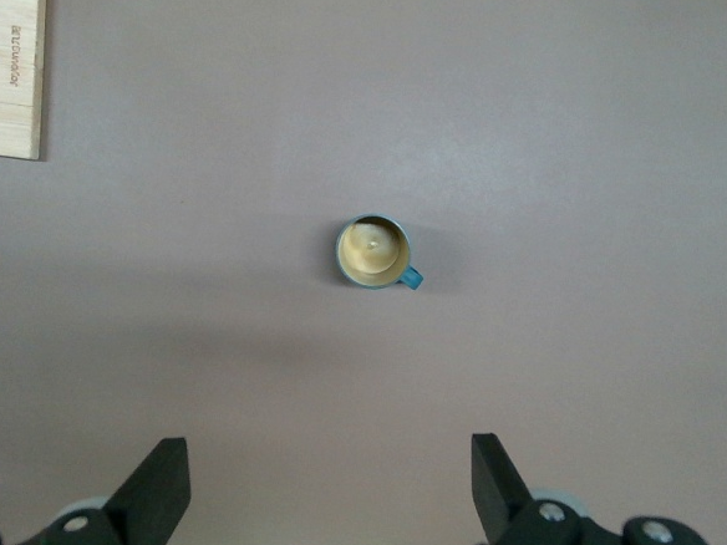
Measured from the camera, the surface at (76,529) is 10.3 cm away.
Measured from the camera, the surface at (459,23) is 58.0 cm away.
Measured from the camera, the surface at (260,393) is 64.6 cm away.
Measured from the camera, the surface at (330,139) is 60.0 cm away.
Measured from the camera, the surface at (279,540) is 67.7 cm away.
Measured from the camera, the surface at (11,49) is 56.3 cm away.
